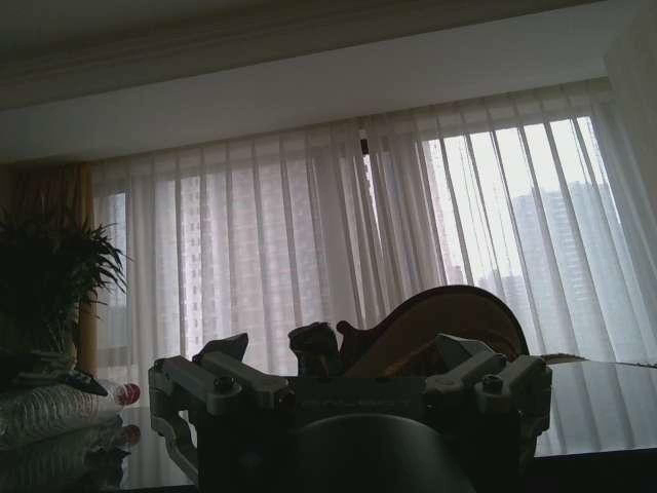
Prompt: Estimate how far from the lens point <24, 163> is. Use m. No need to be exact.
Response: 2.7 m.

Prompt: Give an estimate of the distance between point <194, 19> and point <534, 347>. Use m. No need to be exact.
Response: 2.5 m.

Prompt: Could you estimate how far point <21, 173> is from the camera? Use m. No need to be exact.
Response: 2.8 m.

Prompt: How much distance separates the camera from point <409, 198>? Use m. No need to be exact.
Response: 2.7 m.

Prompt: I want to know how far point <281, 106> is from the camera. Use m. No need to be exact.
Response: 2.4 m.

